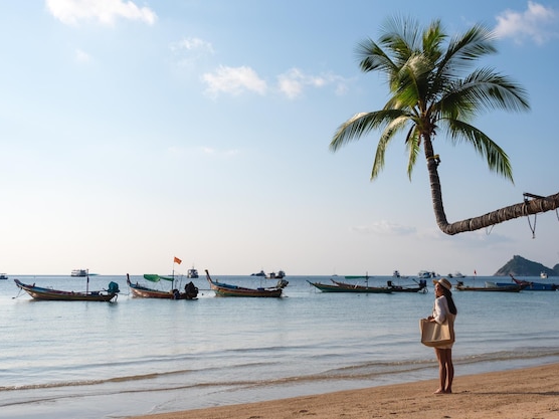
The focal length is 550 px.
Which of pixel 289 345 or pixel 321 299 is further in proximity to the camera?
pixel 321 299

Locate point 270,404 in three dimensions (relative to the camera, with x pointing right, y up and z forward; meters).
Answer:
(-0.16, -3.65, 10.32)

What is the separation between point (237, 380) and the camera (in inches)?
584

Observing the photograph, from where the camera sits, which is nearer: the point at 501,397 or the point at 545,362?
the point at 501,397

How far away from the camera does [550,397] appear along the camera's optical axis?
29.4 feet

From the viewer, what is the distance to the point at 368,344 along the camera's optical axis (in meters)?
24.1

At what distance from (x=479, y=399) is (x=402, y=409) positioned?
141 centimetres

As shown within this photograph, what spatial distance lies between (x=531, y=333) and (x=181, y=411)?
2369 centimetres

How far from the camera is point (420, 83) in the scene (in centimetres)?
1069

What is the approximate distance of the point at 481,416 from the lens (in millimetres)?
7404

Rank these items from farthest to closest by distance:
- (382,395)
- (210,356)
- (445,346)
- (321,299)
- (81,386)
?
(321,299), (210,356), (81,386), (382,395), (445,346)

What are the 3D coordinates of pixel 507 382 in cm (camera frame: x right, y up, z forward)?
(476, -361, 1142)

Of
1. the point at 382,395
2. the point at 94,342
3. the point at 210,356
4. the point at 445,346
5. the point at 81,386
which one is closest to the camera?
the point at 445,346

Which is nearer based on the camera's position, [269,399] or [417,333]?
[269,399]

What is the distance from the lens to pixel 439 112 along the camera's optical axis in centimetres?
1142

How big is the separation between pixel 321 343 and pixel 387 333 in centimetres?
561

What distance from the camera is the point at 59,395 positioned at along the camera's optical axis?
42.8 feet

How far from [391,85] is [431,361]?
9.49m

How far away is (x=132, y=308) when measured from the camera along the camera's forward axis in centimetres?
5186

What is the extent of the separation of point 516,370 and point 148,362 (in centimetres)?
1192

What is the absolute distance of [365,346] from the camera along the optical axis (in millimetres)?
23265

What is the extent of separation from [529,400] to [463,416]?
1.96 metres

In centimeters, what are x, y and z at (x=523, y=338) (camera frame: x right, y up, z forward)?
(1157, -611, 2593)
